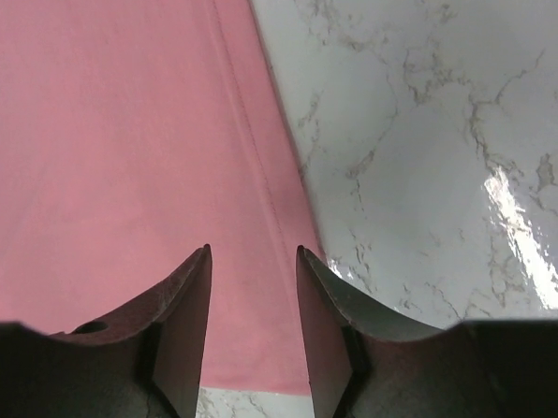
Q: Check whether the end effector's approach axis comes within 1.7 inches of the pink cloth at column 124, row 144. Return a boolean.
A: False
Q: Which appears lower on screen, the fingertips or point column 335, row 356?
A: Point column 335, row 356
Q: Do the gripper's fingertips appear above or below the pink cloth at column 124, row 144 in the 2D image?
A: Below
